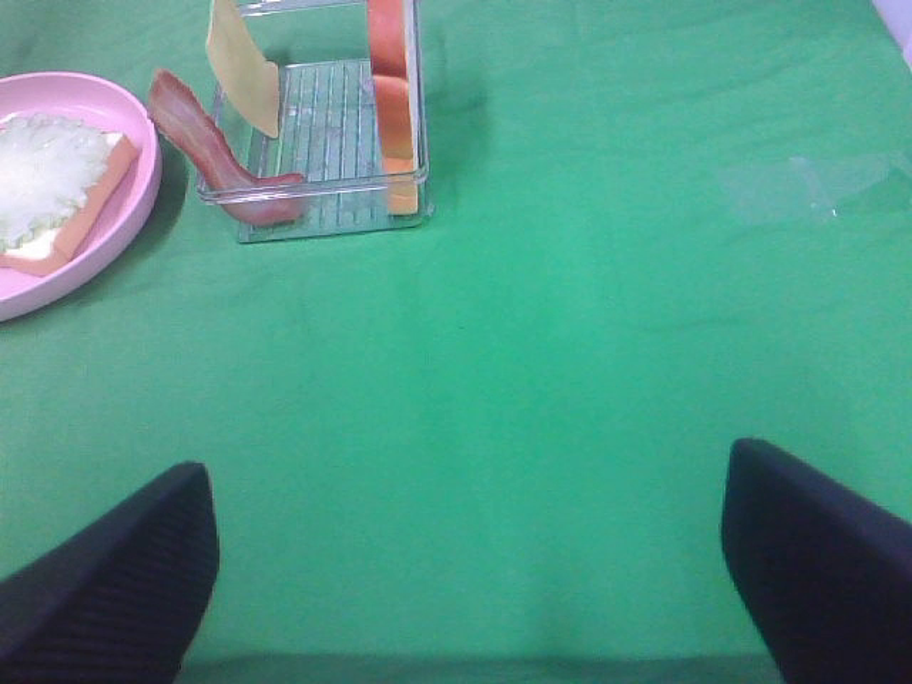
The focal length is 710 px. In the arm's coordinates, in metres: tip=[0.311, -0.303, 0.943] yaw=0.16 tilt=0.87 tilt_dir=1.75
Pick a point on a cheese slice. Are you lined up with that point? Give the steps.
Cheese slice: at (248, 77)
Spot straight below the gripper: (463, 653)
Offset right in the picture ≈ -0.140 m
Offset up in the picture ≈ 0.353 m
Picture right, in the arm's axes = (cos(yaw), sin(yaw)) = (cos(0.16), sin(0.16)) = (0.987, 0.159)
Picture up, in the arm's axes = (-sin(yaw), cos(yaw)) = (-0.159, 0.987)
Move = offset right × picture right + offset up × picture up = -0.140 × (0.987, 0.159) + 0.353 × (-0.159, 0.987) = (-0.194, 0.326) m
Goal = tip + move = (0.311, -0.303) + (-0.194, 0.326) = (0.117, 0.023) m
Length of the move = √((-0.194)² + 0.326²) = 0.379 m
Lined up (within 0.02 m)? 0.379 ≥ 0.02, so no
